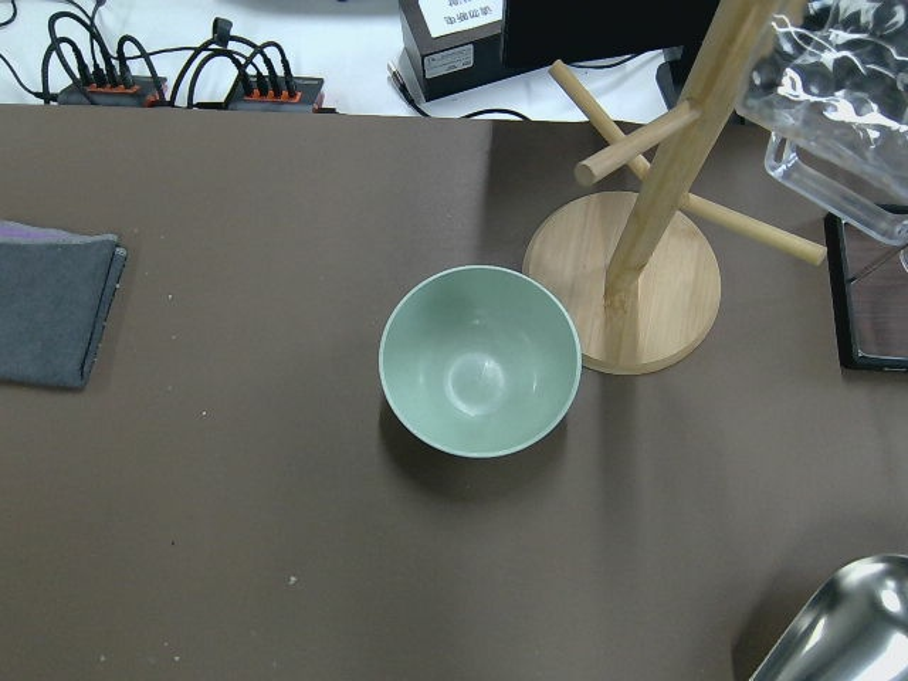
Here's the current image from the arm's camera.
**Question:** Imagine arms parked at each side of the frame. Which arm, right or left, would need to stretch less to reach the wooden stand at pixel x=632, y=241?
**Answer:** right

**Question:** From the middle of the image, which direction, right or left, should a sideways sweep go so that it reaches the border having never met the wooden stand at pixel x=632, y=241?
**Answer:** left

